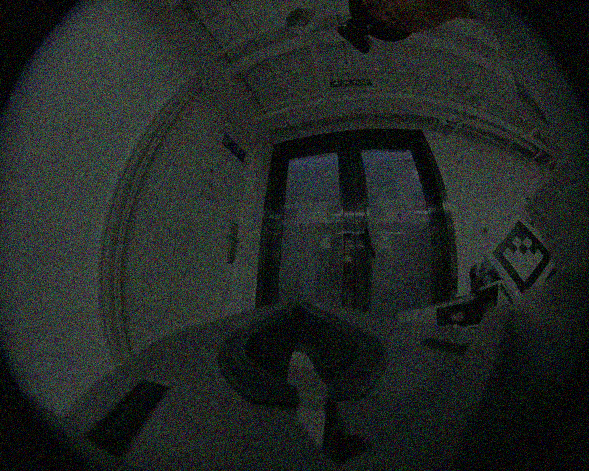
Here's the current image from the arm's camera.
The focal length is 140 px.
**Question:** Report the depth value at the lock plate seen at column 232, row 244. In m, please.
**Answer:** 1.09 m

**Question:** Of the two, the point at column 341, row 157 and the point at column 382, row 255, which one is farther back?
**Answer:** the point at column 341, row 157

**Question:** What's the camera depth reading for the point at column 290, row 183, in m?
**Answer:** 1.61 m

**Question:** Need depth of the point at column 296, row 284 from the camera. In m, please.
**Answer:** 1.36 m

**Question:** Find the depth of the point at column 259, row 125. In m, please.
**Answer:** 1.34 m

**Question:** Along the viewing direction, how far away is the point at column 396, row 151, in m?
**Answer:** 1.25 m

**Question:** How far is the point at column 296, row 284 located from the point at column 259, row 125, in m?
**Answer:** 1.82 m

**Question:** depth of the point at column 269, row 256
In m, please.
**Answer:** 1.48 m

